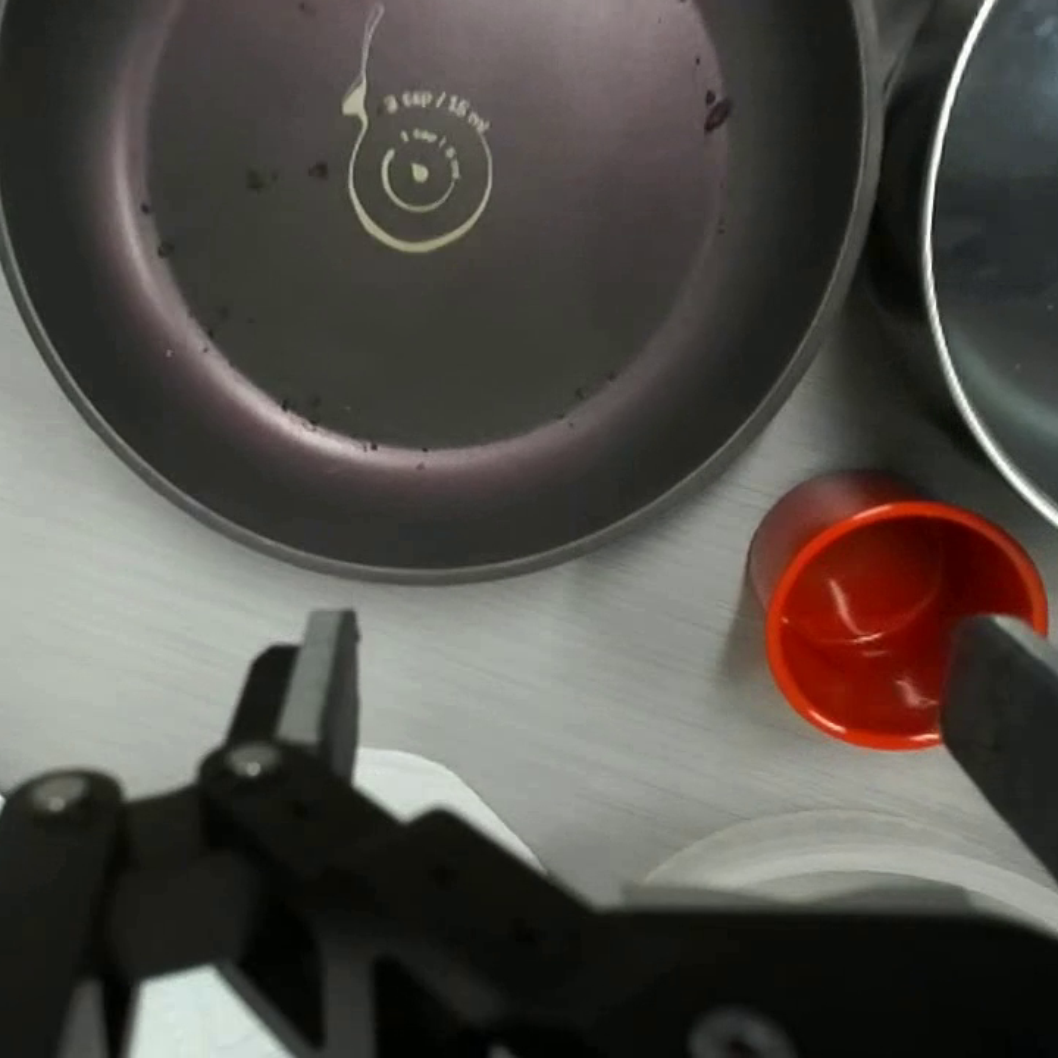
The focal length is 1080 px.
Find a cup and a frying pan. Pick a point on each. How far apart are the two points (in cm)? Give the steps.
Cup: pixel (879, 563), depth ≈ 45.0 cm
Frying pan: pixel (428, 240), depth ≈ 44.6 cm
Gap in the image plane ≈ 23.1 cm
Depth gap = 45.0 − 44.6 = 0.4 cm
Straight-line distance = √(gap in the image plane² + depth gap²) = √(23.1² + 0.4²) = 23.1 cm
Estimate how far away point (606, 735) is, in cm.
48.9
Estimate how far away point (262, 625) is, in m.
0.50
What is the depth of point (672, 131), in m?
0.42
